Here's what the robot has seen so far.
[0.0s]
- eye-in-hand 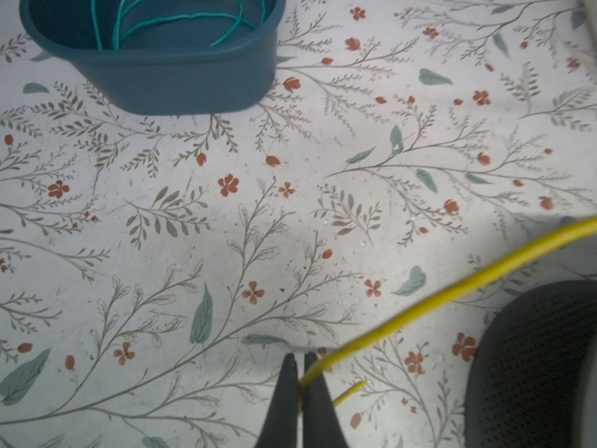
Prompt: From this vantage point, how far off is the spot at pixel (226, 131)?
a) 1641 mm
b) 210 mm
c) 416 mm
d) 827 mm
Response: b) 210 mm

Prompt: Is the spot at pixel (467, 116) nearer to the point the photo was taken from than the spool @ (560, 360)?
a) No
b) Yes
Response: a) No

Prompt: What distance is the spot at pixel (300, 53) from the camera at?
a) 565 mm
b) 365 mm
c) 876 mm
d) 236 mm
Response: d) 236 mm

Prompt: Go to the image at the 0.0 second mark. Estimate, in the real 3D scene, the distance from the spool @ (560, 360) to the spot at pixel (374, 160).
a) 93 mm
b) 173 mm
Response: b) 173 mm

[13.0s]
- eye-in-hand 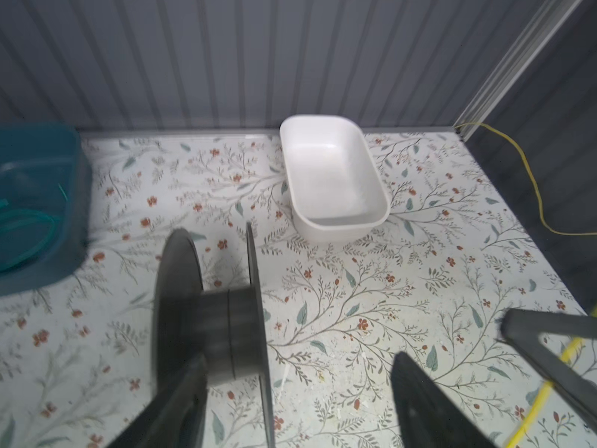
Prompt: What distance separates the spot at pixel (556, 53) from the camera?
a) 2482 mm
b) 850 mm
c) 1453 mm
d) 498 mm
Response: d) 498 mm

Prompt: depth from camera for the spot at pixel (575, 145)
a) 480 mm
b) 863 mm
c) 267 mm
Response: a) 480 mm

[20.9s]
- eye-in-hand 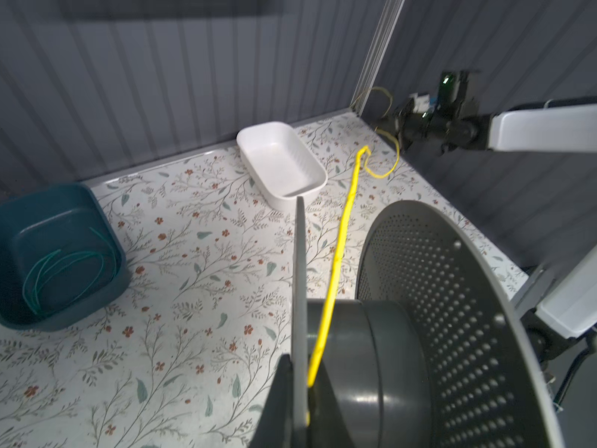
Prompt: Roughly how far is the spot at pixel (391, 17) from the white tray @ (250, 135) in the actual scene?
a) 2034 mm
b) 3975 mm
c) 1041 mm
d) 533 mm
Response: d) 533 mm

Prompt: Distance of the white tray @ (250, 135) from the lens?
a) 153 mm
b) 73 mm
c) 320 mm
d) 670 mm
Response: d) 670 mm

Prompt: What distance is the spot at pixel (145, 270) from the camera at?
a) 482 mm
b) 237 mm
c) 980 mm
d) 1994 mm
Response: a) 482 mm

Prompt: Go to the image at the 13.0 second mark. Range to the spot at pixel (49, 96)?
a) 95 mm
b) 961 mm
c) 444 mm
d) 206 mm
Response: c) 444 mm

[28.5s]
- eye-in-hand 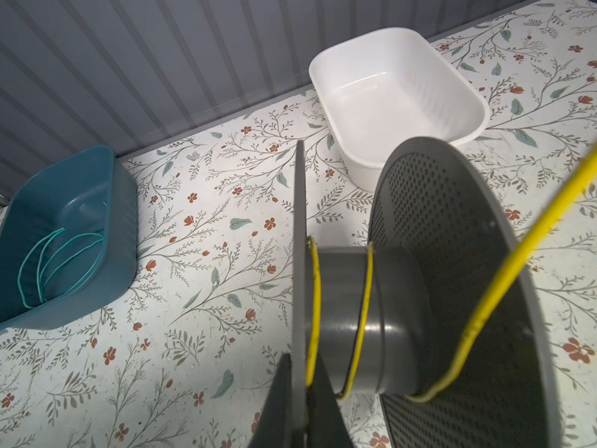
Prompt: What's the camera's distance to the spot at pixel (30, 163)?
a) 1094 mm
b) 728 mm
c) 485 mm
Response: c) 485 mm

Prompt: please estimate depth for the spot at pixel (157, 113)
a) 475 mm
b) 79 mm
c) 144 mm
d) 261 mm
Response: a) 475 mm

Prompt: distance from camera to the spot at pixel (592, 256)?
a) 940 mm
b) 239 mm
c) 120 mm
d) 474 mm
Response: b) 239 mm

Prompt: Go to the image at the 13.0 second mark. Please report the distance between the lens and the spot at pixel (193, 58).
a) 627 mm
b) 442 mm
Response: b) 442 mm

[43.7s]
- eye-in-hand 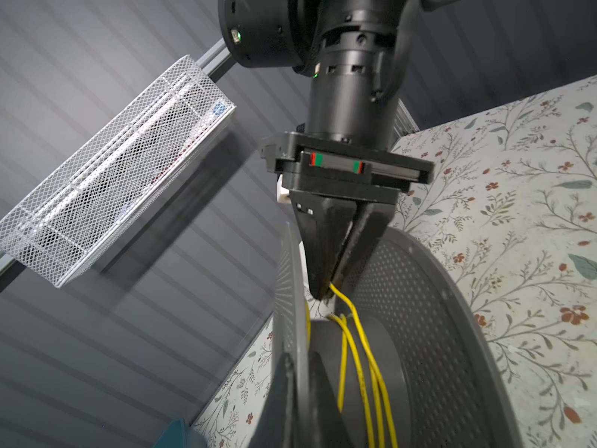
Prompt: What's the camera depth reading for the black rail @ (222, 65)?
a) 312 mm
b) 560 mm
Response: b) 560 mm

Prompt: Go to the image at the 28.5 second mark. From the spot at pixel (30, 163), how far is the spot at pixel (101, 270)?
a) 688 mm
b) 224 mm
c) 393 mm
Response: c) 393 mm

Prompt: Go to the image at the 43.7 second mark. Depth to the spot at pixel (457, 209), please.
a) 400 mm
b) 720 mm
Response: a) 400 mm

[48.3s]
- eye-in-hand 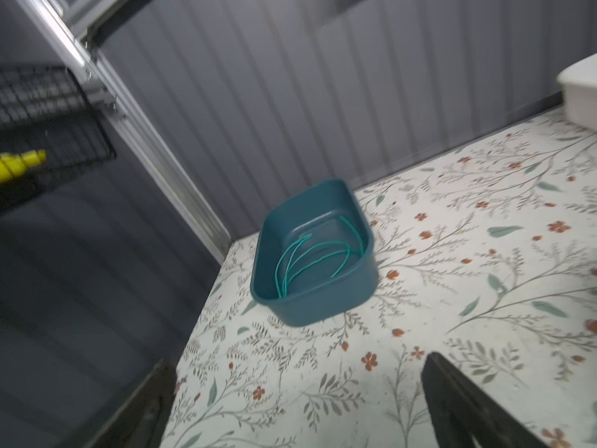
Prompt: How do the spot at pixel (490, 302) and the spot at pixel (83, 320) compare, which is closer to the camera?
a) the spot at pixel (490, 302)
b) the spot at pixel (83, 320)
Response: a) the spot at pixel (490, 302)

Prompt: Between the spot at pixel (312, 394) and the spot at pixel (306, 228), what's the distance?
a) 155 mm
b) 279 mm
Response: b) 279 mm

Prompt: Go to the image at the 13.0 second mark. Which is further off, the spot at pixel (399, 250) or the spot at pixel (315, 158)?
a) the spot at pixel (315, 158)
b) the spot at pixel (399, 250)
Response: a) the spot at pixel (315, 158)

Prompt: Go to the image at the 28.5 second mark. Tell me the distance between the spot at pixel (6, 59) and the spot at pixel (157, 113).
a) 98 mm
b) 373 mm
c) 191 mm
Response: c) 191 mm

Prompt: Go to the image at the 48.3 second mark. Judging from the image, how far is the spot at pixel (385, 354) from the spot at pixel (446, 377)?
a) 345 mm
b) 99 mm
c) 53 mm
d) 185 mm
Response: d) 185 mm

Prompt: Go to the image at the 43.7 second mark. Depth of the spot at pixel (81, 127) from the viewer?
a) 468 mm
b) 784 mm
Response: a) 468 mm

